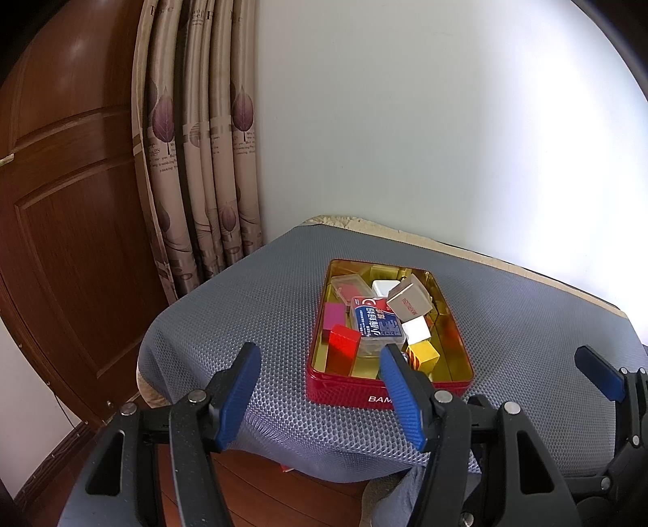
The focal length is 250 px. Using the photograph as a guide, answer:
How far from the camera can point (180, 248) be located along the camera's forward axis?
696 millimetres

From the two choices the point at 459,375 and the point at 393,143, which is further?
the point at 393,143

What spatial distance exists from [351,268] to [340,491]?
2.236 ft

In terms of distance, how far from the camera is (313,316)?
0.396m

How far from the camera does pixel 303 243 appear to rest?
628 mm

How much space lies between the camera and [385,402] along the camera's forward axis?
245 millimetres

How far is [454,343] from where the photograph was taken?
0.933 ft

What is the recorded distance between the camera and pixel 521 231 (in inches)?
21.42

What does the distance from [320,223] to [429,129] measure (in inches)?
16.79

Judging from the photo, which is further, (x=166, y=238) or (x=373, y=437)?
(x=166, y=238)

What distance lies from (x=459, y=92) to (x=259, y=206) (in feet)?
2.626

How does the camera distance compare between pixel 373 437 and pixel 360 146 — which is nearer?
pixel 373 437

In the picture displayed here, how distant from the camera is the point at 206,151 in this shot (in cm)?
67.1

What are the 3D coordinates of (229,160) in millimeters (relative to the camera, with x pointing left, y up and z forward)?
(308, 395, 748)

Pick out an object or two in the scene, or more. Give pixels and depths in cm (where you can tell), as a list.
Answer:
- grey mesh cushion [250,307]
- pale wall [425,122]: 54.5 cm
- red tin [348,391]: 23.9 cm
- brown wooden door [69,226]

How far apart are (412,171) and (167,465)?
1.232 meters

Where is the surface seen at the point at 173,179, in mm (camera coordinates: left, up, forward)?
(423, 282, 604)

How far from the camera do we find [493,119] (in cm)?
44.7
